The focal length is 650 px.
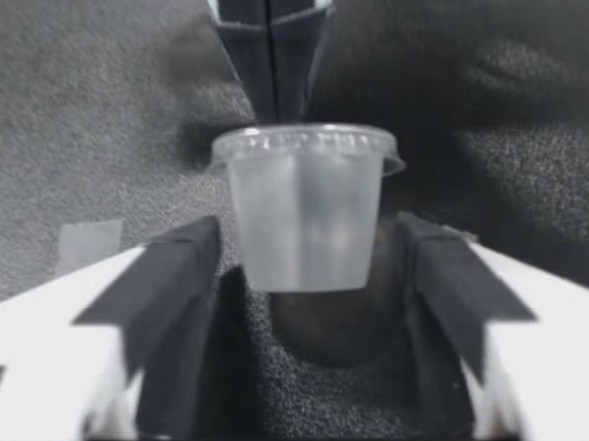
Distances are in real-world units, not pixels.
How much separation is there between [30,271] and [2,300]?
0.011 meters

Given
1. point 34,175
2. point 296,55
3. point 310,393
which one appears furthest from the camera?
point 34,175

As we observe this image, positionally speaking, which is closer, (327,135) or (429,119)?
(327,135)

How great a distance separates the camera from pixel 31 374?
6.3cm

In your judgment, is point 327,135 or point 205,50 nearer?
point 327,135

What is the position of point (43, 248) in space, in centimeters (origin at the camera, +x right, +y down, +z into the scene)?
(-7.2, 0.8, 18.5)

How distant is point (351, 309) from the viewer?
161 mm

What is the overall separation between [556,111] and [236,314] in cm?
10.1

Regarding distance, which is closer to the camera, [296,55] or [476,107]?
[296,55]

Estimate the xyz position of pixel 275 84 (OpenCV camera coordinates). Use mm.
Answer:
(-4, -27, 127)

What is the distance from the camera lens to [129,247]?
180mm

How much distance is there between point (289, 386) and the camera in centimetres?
15.6

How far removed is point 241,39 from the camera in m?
0.120

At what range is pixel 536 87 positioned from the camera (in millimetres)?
178

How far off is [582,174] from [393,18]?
0.241 feet

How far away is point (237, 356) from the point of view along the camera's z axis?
6.36 inches

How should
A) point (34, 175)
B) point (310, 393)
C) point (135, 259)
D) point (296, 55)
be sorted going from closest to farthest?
1. point (135, 259)
2. point (296, 55)
3. point (310, 393)
4. point (34, 175)

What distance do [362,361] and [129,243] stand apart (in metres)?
0.073

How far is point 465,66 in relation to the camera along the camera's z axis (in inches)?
7.29

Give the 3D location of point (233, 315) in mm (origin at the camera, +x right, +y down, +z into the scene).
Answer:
(-16, 24, 166)

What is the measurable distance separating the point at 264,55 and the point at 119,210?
8.3cm

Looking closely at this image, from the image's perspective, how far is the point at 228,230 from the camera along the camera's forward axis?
0.177 m

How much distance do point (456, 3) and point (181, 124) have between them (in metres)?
0.090
